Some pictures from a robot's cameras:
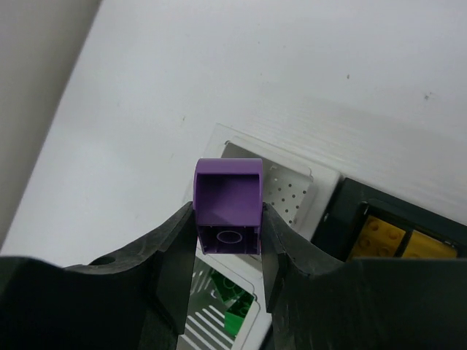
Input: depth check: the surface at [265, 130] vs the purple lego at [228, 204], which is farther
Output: The surface at [265, 130]
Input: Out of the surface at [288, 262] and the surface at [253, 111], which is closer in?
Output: The surface at [288, 262]
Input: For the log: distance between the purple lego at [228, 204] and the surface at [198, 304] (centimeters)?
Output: About 20 cm
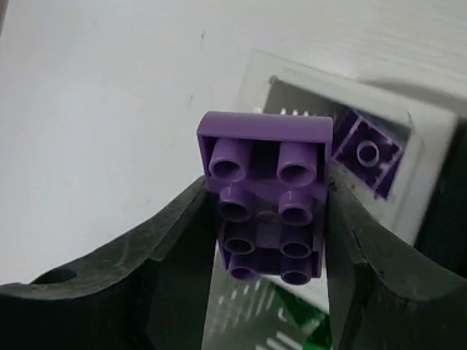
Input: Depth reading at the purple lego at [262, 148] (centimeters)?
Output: About 13 cm
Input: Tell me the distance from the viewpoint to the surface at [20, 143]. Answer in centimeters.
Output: About 58 cm
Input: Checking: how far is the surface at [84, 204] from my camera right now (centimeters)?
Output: About 52 cm
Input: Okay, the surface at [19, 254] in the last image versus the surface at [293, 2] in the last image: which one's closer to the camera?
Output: The surface at [293, 2] in the last image
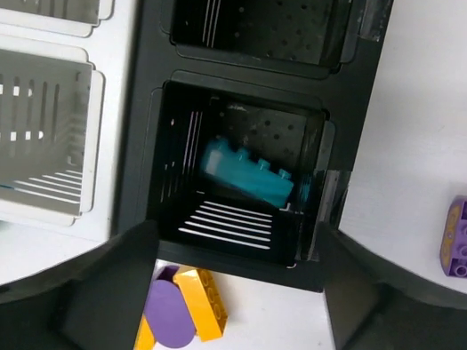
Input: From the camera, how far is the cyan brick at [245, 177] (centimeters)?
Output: About 26 cm
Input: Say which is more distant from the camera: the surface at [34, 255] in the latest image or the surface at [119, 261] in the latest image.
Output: The surface at [34, 255] in the latest image
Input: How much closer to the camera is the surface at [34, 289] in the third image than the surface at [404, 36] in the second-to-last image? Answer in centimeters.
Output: 24 cm
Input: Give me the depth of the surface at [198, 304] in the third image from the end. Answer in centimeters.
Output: About 29 cm
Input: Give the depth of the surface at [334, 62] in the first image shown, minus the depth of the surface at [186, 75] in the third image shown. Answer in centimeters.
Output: 17 cm
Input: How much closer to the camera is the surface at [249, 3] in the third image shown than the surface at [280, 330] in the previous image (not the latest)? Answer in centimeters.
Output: 8 cm
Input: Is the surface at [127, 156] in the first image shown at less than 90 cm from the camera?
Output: Yes
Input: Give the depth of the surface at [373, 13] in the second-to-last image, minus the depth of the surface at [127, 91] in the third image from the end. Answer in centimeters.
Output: -14 cm
